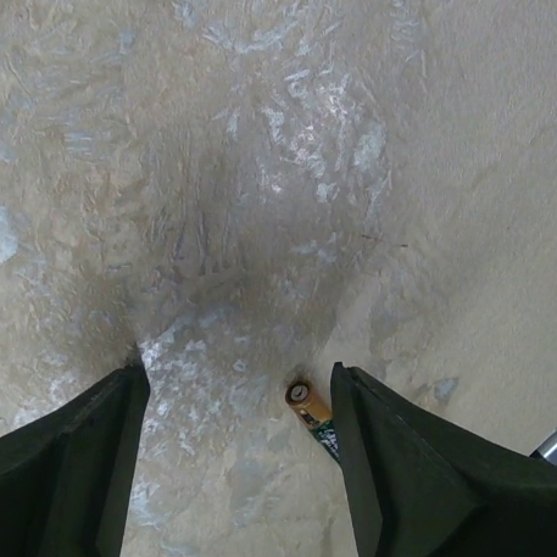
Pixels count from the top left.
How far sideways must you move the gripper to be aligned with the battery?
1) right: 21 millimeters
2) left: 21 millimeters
1
